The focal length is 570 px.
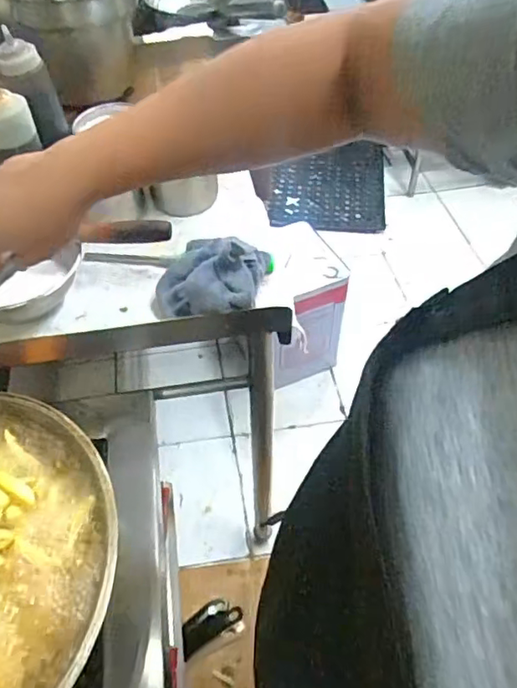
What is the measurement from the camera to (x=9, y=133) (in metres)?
0.70

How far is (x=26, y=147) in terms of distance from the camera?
2.377 feet

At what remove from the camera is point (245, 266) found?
704 mm

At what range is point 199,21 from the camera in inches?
49.20

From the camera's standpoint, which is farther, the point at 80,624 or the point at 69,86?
the point at 69,86

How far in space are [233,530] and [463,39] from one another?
130.8 cm

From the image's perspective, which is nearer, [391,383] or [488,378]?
[488,378]

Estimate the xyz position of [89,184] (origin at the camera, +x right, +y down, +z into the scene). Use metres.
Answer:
(-0.107, -0.102, 0.340)

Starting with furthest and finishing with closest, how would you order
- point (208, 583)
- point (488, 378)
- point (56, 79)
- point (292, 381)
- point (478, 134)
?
point (292, 381)
point (208, 583)
point (56, 79)
point (478, 134)
point (488, 378)

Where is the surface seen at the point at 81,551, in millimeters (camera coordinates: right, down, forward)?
(-164, 185, 534)

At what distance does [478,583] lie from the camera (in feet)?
0.66

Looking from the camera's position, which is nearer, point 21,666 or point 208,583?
point 21,666

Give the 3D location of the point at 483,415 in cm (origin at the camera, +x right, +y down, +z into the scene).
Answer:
(8.1, 2.4, 21.9)

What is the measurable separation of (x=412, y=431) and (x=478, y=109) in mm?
154

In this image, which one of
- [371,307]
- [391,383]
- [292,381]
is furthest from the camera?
[371,307]

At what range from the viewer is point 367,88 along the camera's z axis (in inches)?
13.91

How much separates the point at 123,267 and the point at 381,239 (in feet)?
5.11

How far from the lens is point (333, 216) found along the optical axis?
6.965 ft

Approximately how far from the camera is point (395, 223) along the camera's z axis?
2.16 metres

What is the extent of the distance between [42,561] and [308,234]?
3.947ft

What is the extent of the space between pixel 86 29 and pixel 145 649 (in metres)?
1.04

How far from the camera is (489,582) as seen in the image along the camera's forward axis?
0.659ft

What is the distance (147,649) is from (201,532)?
0.54m
